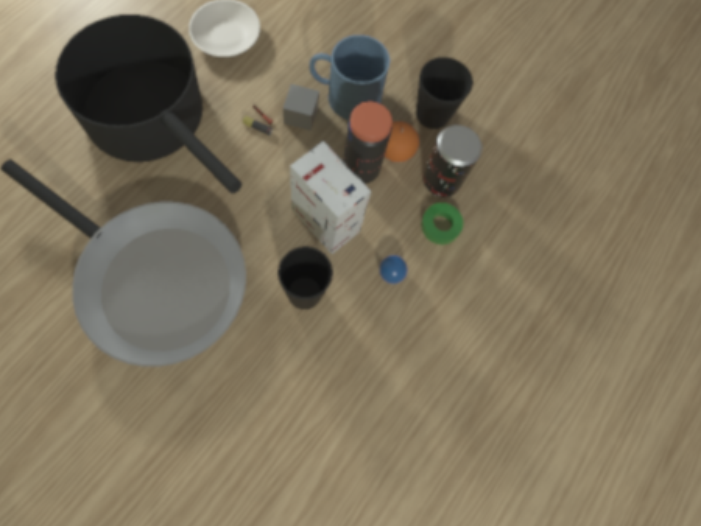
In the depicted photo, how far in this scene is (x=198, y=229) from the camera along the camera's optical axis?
35.59 inches

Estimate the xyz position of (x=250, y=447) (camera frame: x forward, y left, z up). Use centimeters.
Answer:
(83.1, 13.6, -24.9)

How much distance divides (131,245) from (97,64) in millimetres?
311

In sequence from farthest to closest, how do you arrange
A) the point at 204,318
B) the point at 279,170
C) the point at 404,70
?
the point at 404,70 > the point at 279,170 > the point at 204,318

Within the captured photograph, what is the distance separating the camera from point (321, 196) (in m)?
0.78

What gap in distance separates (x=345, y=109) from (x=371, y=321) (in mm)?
346

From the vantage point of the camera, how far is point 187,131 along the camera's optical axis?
83.0 cm

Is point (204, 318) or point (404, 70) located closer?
point (204, 318)

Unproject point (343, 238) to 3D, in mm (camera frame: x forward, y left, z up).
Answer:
(896, 11, 36)

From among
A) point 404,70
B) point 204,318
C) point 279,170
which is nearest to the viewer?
point 204,318

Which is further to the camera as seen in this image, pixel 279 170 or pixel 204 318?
pixel 279 170

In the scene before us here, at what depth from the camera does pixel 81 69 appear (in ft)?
3.03

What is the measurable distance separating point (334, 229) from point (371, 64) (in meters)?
0.32

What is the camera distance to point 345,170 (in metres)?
0.80

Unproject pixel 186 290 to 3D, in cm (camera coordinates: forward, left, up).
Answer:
(88.4, 24.2, -4.0)

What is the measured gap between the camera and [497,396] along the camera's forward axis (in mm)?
879

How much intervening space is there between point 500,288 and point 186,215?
488mm

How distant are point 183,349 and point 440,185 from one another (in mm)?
451

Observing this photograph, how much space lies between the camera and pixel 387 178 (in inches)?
38.14

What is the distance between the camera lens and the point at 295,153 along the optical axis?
3.180ft

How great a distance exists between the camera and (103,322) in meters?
0.85

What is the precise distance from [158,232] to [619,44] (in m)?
0.88
